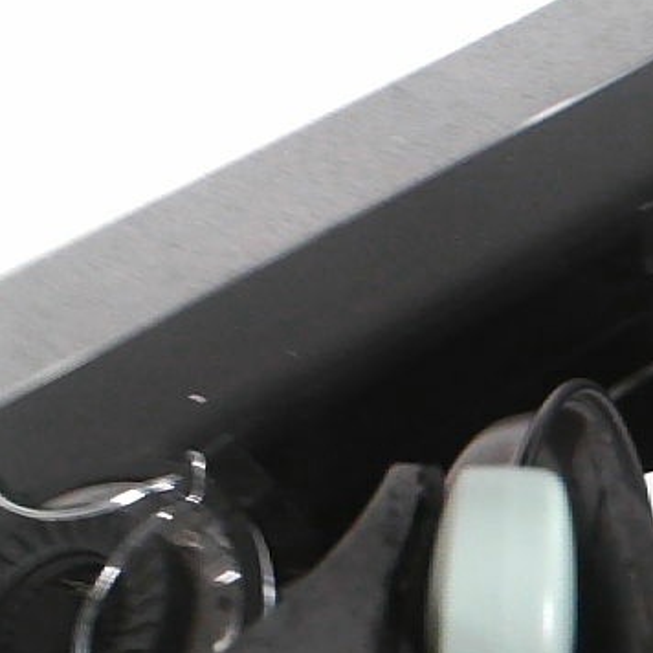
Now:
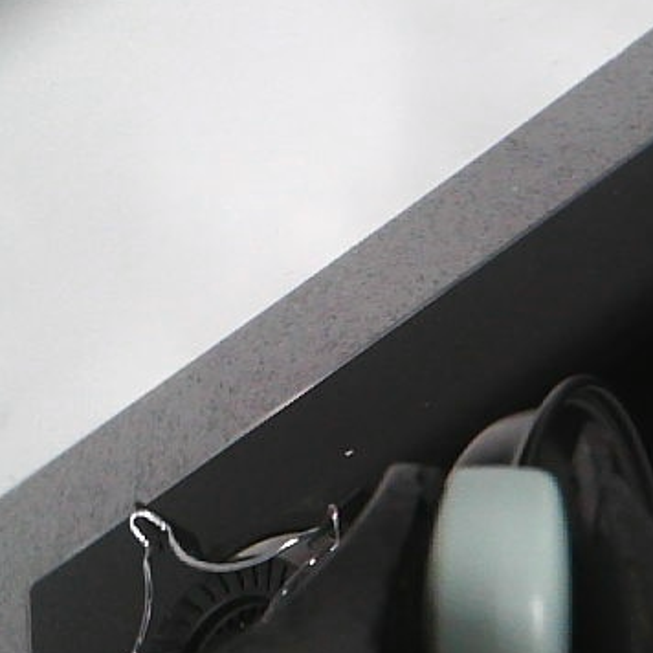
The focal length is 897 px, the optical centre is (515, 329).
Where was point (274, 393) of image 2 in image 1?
[101, 324]
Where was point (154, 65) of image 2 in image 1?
out of view
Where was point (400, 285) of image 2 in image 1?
[263, 222]
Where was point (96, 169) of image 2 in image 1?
out of view
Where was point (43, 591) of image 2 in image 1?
out of view
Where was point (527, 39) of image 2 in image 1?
out of view
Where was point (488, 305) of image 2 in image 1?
[367, 256]
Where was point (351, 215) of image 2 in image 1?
[211, 138]
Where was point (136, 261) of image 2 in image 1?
out of view
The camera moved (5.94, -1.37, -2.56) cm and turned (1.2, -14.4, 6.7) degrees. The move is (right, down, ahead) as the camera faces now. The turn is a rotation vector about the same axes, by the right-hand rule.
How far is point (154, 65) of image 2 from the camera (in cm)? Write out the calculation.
Match in image 1: out of view, so can't triangulate
Depth: about 51.7 cm
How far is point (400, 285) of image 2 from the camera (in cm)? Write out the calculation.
Match in image 1: (263, 222)
Lens distortion: small
With the camera's turn undone = (263, 222) rotated by (-1.2, 14.4, -6.7) degrees = (485, 261)
Parallax in x = 485 - 400 = 85 px
Pixels from centre = 485 - 515 = -30 px
Depth = (focal length * move right - pixels from centre * move ahead) / parallax = (897 * 5.94 - (-30) * (-2.56)) / 85 = (5328.18 - 76.8) / 85 = 5251.38 / 85 = 61.8 cm
